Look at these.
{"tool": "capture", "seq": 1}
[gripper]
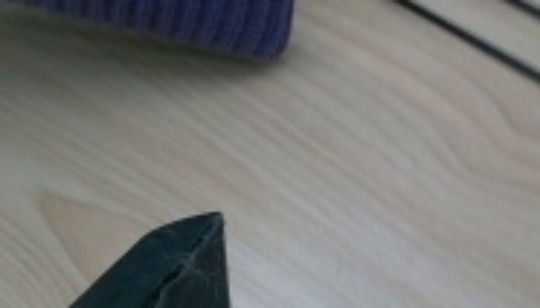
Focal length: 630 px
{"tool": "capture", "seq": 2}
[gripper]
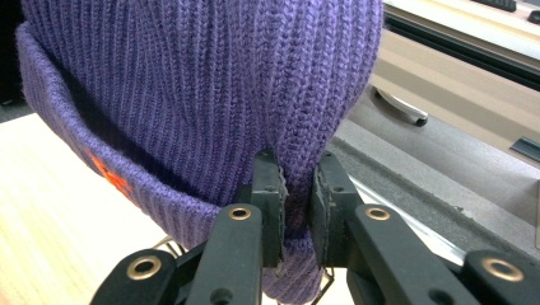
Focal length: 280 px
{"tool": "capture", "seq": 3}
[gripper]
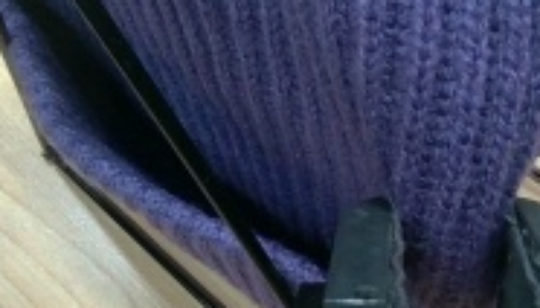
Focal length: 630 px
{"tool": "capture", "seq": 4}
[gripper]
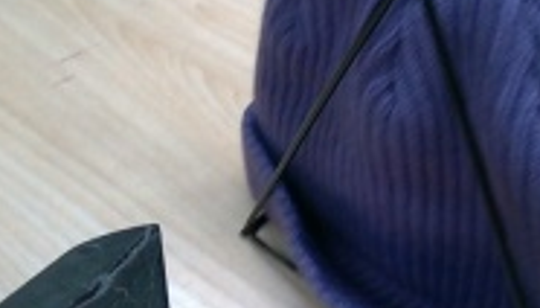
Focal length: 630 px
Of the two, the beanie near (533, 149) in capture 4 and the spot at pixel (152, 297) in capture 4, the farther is the beanie near (533, 149) in capture 4.
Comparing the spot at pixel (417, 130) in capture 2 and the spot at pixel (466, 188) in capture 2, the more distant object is the spot at pixel (417, 130) in capture 2.
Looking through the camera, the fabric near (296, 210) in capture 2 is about 10.0 centimetres away.
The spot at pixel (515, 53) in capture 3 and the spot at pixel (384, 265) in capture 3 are 3.2 centimetres apart.
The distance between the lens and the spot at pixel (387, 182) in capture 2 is 132.0 centimetres.
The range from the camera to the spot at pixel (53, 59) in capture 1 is 26.1 centimetres.
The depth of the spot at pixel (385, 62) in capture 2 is 126.1 centimetres.
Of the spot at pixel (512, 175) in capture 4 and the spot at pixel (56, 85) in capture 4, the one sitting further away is the spot at pixel (56, 85) in capture 4.
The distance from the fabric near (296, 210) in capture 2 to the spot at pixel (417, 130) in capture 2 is 180.2 centimetres.
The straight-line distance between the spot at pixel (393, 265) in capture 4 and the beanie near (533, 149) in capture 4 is 11.1 centimetres.
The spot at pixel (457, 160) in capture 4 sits 20.0 centimetres from the camera.
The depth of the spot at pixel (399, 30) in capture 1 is 25.3 centimetres.
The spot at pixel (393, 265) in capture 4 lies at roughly 26.9 centimetres from the camera.
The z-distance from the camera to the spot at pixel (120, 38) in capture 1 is 26.6 centimetres.
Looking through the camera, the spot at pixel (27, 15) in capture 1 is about 28.1 centimetres away.
